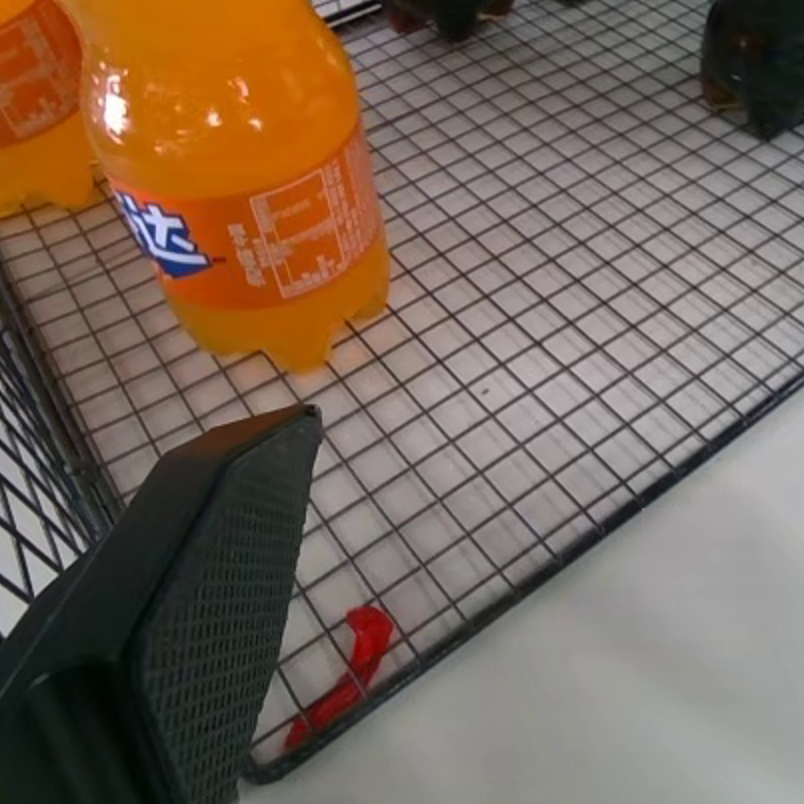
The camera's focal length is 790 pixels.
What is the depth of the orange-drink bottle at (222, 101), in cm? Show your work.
Actual size ≈ 6.1 cm
Edge pixels: (89, 135), (351, 70)
Apparent size = √((351 − 89)² + (135 − 70)²) = 270 px
Distance = focal length × actual size ÷ apparent size = 790 × 6.1 ÷ 270 = 17.8 cm
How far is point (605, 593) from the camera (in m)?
0.18
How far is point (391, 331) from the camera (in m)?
0.24
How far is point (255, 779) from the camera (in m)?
0.16
